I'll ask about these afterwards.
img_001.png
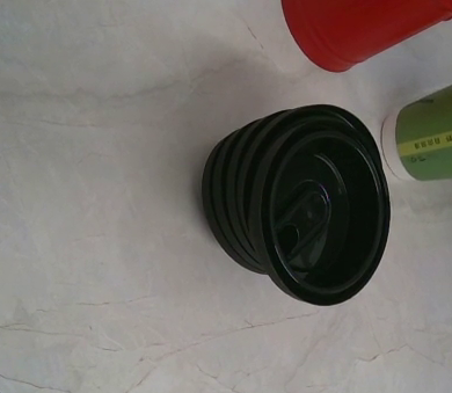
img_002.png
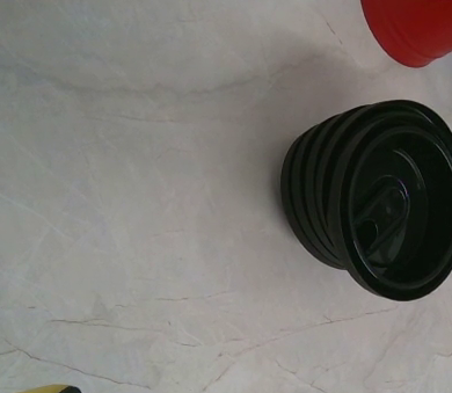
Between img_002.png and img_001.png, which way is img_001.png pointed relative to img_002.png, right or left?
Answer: right
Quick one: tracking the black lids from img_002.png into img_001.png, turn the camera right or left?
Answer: left
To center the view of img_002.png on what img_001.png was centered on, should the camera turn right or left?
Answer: right
